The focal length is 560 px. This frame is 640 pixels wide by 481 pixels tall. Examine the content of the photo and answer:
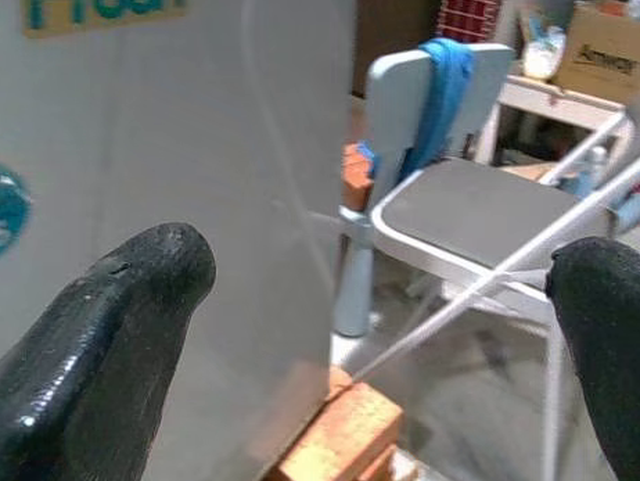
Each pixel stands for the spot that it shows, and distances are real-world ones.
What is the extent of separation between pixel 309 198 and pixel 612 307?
56.0 cm

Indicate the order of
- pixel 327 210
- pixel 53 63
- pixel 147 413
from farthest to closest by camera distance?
1. pixel 327 210
2. pixel 53 63
3. pixel 147 413

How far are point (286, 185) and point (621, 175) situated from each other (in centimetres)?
42.0

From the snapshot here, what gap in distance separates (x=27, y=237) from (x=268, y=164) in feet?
0.813

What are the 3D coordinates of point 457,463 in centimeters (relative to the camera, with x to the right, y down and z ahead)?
(25.0, 40.3, 101.0)

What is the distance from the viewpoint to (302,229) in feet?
2.125

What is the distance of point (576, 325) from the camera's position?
0.305 ft

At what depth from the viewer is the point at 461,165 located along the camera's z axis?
1115 mm

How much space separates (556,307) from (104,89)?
339 mm

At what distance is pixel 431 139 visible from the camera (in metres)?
1.062

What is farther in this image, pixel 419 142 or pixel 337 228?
pixel 419 142

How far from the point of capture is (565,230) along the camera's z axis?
2.385 ft

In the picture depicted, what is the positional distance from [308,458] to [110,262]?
2.540ft

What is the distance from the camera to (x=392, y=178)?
111.6cm

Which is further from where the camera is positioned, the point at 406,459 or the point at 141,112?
the point at 406,459

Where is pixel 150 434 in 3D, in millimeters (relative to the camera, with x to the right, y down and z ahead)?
(-25, 28, 83)

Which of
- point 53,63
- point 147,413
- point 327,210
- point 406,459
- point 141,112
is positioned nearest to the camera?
point 147,413

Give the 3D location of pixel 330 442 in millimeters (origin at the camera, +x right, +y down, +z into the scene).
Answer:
(15, 293, 815)

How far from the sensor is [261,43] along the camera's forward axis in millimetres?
481

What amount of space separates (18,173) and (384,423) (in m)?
0.661

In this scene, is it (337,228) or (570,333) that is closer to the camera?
(570,333)

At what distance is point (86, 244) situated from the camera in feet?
1.278

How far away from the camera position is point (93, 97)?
1.177ft
